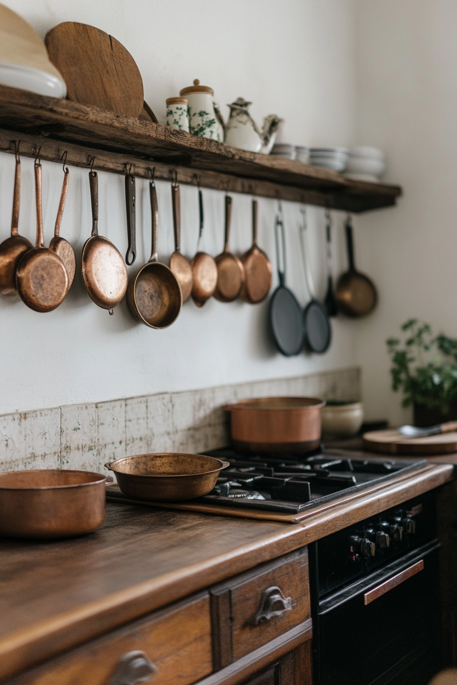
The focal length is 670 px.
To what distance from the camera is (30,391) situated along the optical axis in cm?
162

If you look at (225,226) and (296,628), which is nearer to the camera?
(296,628)

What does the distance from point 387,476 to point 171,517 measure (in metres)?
0.64

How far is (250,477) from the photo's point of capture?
1.71m

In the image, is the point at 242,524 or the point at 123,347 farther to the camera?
the point at 123,347

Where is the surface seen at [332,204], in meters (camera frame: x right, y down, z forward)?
(0.42, -0.56, 2.72)

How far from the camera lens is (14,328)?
5.20 feet

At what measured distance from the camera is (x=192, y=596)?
1.13 meters

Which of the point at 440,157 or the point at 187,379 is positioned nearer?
the point at 187,379

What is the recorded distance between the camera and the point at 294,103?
101 inches

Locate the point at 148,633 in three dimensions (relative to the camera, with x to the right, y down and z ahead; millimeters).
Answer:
(-125, 457, 1041)

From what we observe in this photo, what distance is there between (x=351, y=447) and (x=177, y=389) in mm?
680

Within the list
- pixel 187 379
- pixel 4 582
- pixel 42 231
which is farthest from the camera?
pixel 187 379

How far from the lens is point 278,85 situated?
8.16 feet

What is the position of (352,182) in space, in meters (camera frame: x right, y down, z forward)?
(0.46, -0.59, 2.45)

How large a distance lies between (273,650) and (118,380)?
848 mm

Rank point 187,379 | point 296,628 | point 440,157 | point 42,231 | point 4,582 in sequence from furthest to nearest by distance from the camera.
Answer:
point 440,157, point 187,379, point 42,231, point 296,628, point 4,582

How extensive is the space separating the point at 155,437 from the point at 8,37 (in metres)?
1.09

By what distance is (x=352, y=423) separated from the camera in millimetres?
2403

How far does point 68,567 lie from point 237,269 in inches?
50.4

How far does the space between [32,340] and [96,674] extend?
87 cm

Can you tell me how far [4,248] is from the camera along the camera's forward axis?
1525 mm

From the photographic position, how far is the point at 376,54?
9.32ft
